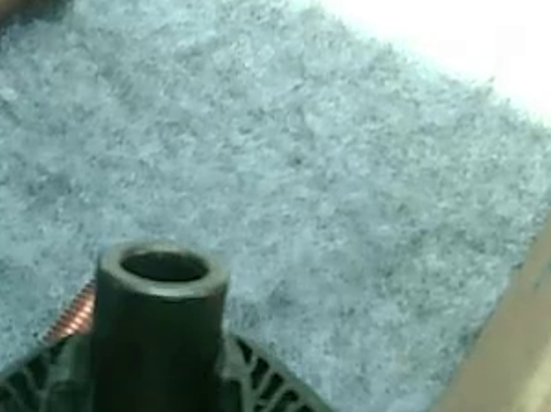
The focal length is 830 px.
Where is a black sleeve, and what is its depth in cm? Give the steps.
Position in the image: (159, 313)
Endpoints: (88, 372), (217, 385)
Apparent size = √((217 − 88)² + (385 − 372)²) = 130 px
Real size ≈ 1.9 cm
Distance from the camera = focal length × real size / apparent size = 830 × 1.9 / 130 = 12.1 cm
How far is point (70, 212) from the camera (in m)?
0.198
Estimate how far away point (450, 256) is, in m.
0.198
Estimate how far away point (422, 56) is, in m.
0.216
